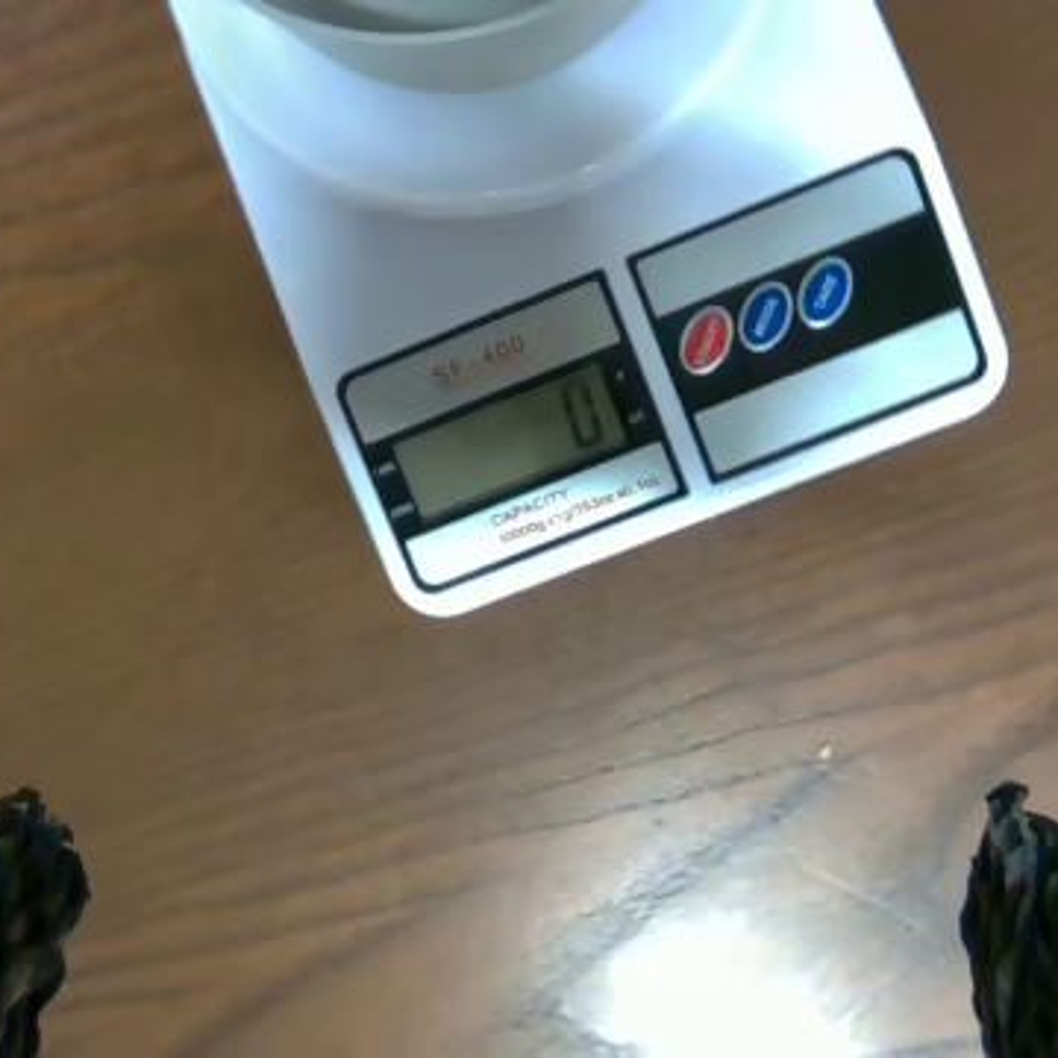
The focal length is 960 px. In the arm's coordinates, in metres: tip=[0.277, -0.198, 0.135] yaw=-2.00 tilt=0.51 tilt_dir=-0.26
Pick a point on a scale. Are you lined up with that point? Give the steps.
Scale: at (633, 298)
Going straight down, the gripper lands at: (574, 693)
Offset right in the picture: about 0.013 m
Offset up in the picture: about 0.092 m
Picture right, in the arm's axes = (cos(yaw), sin(yaw)) = (cos(-2.00), sin(-2.00)) = (-0.416, -0.909)
Picture up, in the arm's axes = (-sin(yaw), cos(yaw)) = (0.909, -0.416)
Move = offset right * picture right + offset up * picture up = 0.013 * (-0.416, -0.909) + 0.092 * (0.909, -0.416) = (0.078, -0.050) m
Goal = tip + move = (0.277, -0.198) + (0.078, -0.050) = (0.355, -0.248) m
Distance to move = sqrt(0.078^2 + (-0.050)^2) = 0.093 m
Lined up (within 0.02 m)? 0.093 >= 0.02, so no
